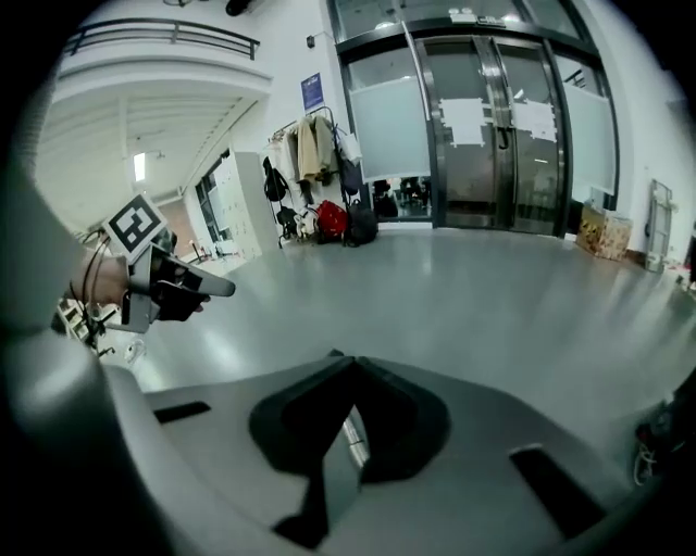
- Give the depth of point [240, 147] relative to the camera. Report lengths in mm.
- Looks like 2205 mm.
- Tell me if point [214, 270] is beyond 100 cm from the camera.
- Yes
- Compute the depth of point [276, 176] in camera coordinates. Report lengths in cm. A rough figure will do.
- Roughly 197 cm.
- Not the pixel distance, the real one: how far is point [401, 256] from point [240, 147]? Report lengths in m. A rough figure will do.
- Looks like 3.48 m.
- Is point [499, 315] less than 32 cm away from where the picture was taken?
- No
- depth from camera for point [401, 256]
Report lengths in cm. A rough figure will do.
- I'd say 129 cm.
